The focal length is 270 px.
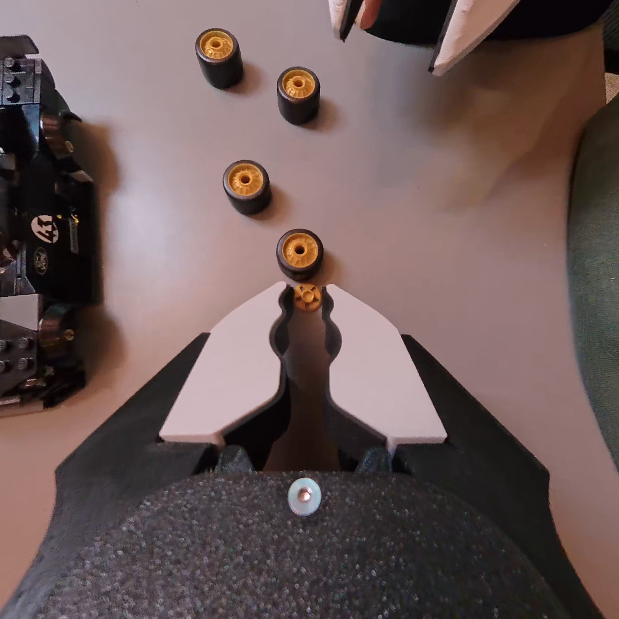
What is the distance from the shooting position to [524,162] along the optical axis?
0.537 ft

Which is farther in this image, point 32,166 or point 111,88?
point 111,88

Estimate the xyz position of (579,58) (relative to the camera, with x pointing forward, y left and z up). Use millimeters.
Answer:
(175, -174, 163)

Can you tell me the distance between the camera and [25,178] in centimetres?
12.0

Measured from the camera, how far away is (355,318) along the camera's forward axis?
10.2cm

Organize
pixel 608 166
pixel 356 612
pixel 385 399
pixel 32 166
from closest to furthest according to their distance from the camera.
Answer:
1. pixel 356 612
2. pixel 385 399
3. pixel 32 166
4. pixel 608 166

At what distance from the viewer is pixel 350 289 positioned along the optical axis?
0.486 ft

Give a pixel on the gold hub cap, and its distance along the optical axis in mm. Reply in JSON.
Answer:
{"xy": [307, 297], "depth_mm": 144}

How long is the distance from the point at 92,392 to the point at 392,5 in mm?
267

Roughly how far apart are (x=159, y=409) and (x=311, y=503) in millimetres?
42

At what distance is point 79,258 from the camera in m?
0.134

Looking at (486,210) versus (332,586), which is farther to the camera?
(486,210)

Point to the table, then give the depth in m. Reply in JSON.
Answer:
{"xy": [407, 200], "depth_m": 0.157}

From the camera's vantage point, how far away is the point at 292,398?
13.9 cm

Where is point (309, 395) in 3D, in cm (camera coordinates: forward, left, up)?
(13.9, 0.0, -4.4)

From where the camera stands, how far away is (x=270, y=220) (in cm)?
15.1

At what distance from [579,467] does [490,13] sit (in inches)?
7.79

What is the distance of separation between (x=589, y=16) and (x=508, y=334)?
0.694 feet

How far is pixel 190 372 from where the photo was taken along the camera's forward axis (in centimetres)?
7.8
